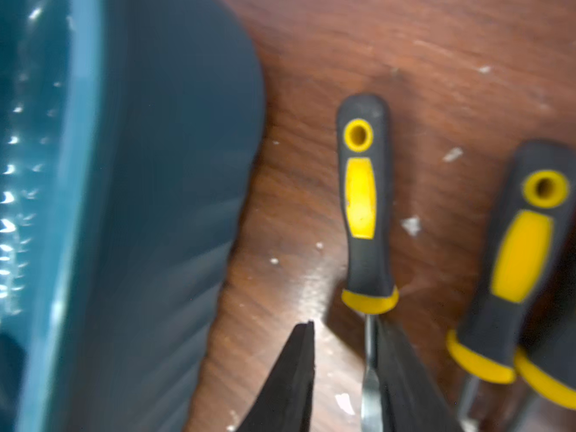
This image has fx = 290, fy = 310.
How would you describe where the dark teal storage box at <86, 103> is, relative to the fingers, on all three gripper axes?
Left 4.4 centimeters, up 7.7 centimeters, back 1.6 centimeters
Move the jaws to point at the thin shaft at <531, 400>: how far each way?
Right 5.5 centimeters, down 0.8 centimeters
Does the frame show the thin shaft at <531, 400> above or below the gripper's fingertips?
Below
